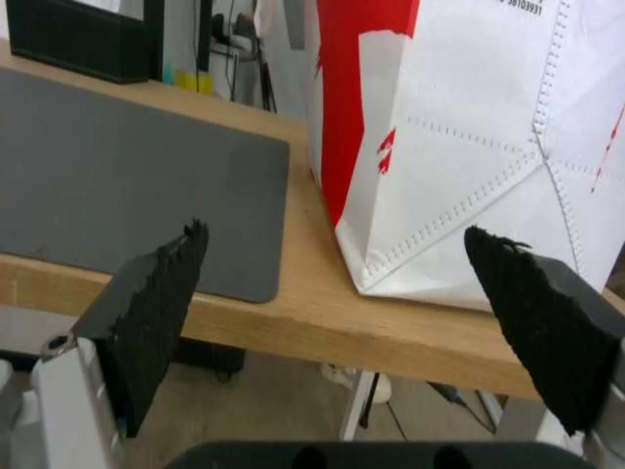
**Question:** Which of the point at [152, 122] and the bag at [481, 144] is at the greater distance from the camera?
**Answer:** That's the point at [152, 122].

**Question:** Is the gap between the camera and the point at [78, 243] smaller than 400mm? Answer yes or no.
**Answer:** Yes

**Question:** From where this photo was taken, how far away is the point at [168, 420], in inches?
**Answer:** 38in from the camera.

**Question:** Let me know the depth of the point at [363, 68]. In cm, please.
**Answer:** The camera is 21cm from the point at [363, 68].

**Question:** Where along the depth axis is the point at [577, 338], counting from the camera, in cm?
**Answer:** 8cm.

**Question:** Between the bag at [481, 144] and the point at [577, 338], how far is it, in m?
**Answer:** About 0.14m, straight-line.

